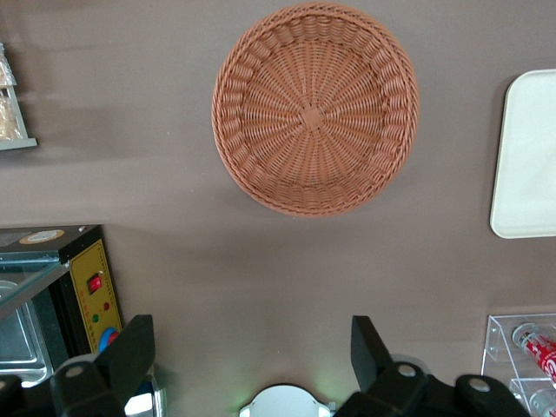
| the basket at (314, 109) ahead of fingertips along the approach axis | 37.8cm |
| the basket at (314, 109) vertical misalignment, end effector frame | up: 15.0cm |
| the basket at (314, 109) lateral offset from jaws | right: 6.5cm |
